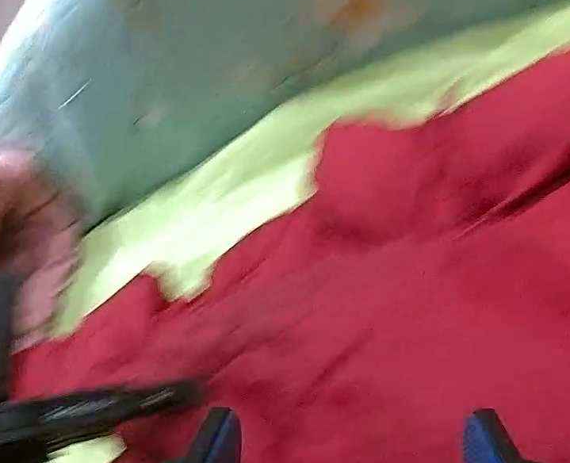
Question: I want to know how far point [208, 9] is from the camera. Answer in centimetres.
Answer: 47.8 cm

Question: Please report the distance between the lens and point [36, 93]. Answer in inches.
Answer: 25.0 in

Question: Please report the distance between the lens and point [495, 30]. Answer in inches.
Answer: 15.6 in

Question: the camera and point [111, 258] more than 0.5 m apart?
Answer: Yep

